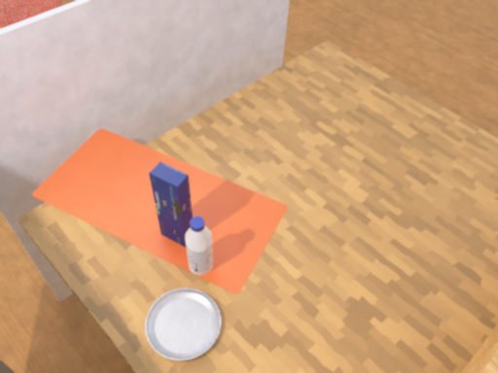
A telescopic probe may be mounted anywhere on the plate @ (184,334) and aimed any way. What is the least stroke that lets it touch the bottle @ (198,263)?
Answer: 1.6 inches.
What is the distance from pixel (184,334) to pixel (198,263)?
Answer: 5.9 inches.
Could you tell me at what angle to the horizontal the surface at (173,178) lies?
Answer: 1 deg.
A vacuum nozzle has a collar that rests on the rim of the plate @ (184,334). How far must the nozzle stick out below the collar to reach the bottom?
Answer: 0.5 inches.
